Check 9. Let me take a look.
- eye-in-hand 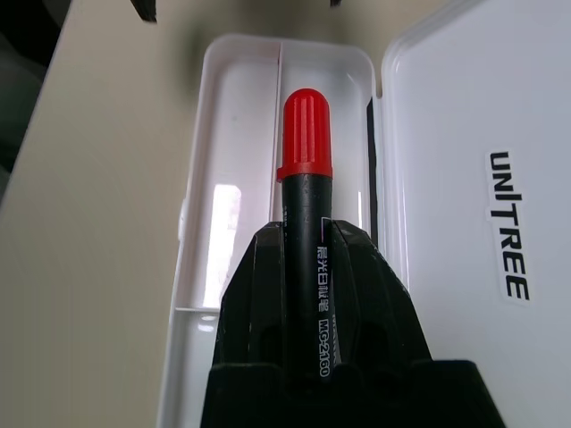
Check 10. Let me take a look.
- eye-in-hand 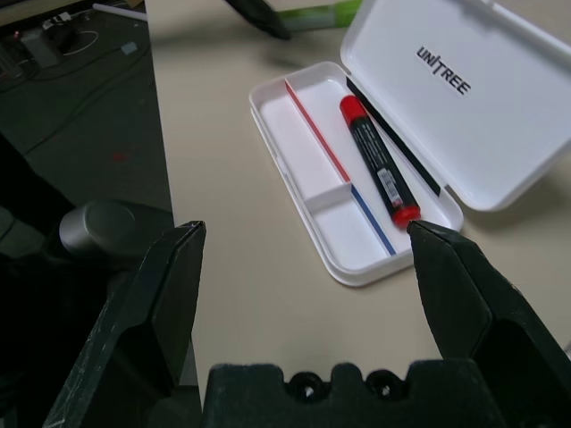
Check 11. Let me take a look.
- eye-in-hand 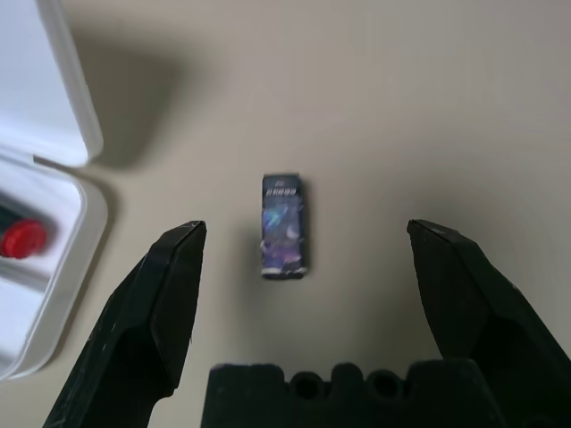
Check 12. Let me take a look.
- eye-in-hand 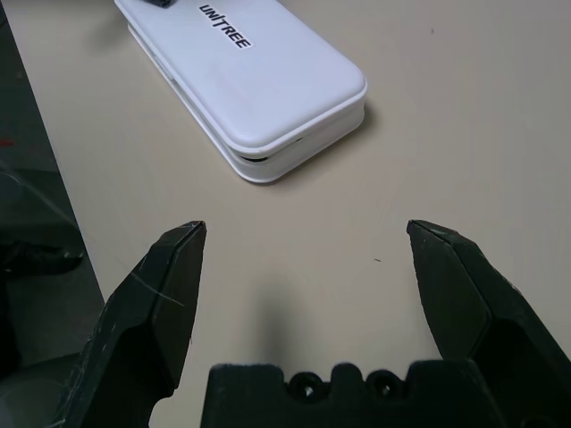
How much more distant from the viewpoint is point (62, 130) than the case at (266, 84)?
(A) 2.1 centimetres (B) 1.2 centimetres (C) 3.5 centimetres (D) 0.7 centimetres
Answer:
C
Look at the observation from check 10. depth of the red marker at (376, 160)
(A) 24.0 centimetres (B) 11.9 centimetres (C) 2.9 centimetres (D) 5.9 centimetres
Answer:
A
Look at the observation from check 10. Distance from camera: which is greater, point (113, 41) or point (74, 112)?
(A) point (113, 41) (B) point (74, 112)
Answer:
A
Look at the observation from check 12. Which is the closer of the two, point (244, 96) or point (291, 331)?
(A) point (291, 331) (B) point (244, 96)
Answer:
A
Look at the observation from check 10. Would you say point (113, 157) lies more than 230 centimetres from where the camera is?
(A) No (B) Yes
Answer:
A
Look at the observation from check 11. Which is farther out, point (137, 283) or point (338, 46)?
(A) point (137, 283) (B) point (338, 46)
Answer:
B
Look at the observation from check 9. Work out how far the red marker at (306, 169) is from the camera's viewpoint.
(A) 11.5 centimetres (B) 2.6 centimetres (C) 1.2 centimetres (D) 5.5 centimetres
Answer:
A
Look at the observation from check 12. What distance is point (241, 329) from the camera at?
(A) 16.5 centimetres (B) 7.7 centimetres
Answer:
A
